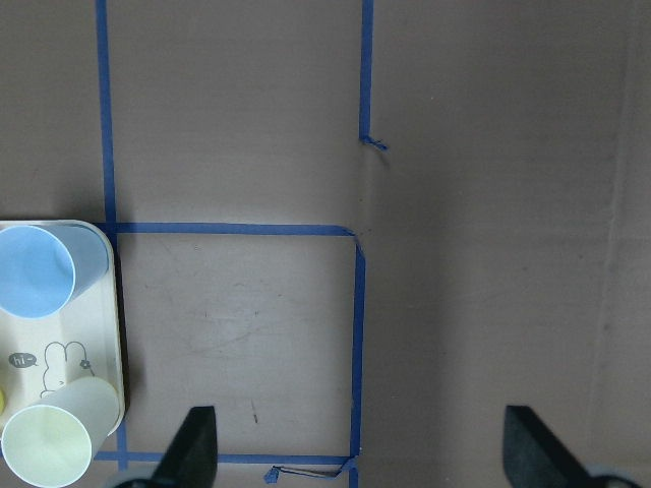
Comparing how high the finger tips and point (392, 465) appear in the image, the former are higher.
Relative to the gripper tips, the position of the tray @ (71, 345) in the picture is higher.
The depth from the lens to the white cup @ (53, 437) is 45.0 cm.
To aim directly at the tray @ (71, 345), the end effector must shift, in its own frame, down.
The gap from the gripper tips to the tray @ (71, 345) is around 41.3 cm.
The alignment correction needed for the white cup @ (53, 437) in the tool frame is 27.7 cm left and 15.8 cm down.
